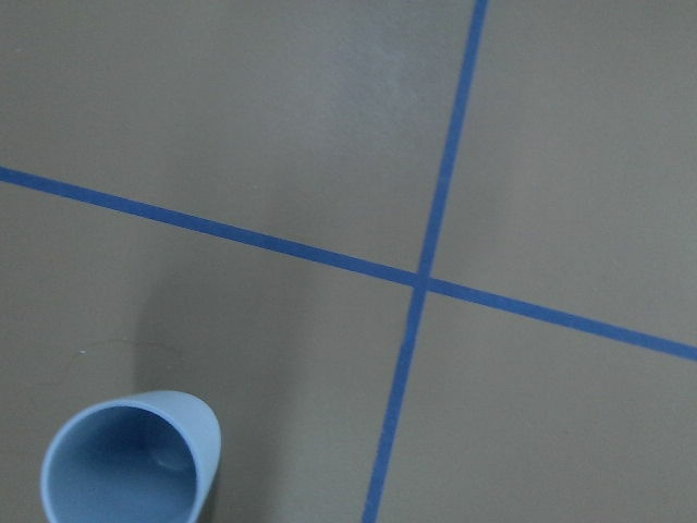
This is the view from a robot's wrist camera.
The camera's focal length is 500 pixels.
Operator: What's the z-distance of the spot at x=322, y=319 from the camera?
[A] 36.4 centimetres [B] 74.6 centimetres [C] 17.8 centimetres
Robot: [A]
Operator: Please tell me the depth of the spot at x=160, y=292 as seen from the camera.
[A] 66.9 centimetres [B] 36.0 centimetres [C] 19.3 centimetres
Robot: [B]
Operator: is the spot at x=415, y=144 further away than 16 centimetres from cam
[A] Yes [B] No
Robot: [A]
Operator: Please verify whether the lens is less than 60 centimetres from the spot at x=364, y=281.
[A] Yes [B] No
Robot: [A]
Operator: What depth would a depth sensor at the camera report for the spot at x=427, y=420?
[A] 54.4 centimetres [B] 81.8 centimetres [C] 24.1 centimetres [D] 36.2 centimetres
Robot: [D]
